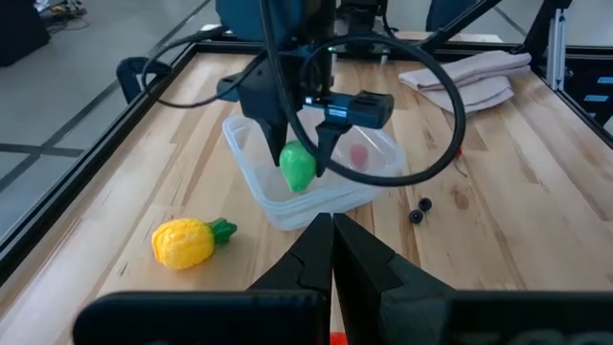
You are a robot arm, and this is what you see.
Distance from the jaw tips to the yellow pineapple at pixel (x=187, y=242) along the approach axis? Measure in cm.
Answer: 15.4 cm
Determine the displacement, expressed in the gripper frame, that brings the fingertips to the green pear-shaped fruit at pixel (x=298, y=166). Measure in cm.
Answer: left: 2.2 cm, down: 4.5 cm and forward: 20.7 cm
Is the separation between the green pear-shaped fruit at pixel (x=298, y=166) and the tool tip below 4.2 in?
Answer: no
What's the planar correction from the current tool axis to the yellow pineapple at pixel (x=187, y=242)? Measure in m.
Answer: left: 0.125 m and down: 0.103 m
